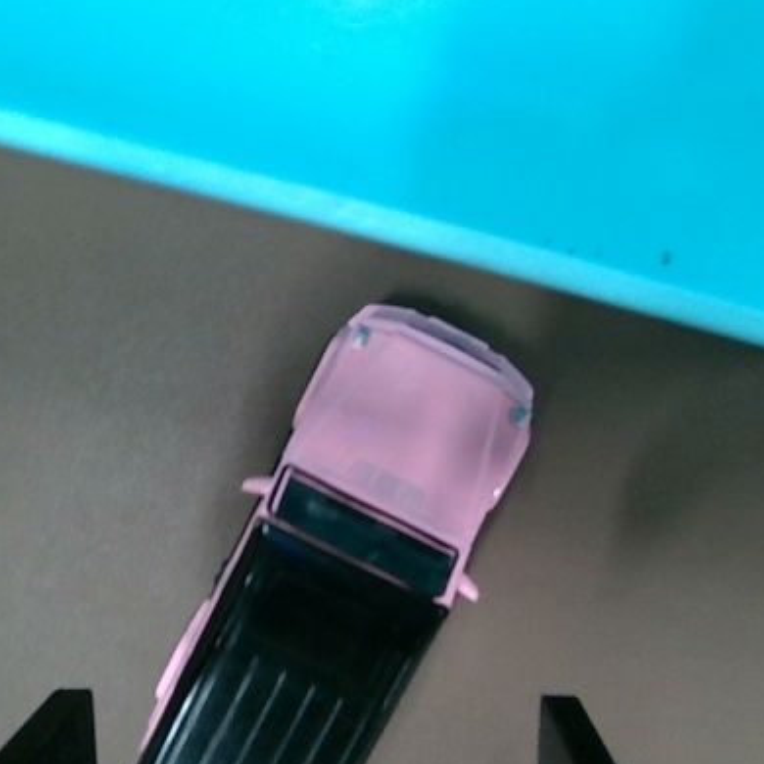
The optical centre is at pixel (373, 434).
<question>How far is the pink jeep toy from the fingertips along the camera's axes (x right, y up, z backward)? Express x, y, z in cm as the signed offset from the fingertips to it.</question>
<answer>(-0.7, 0.9, 0.5)</answer>
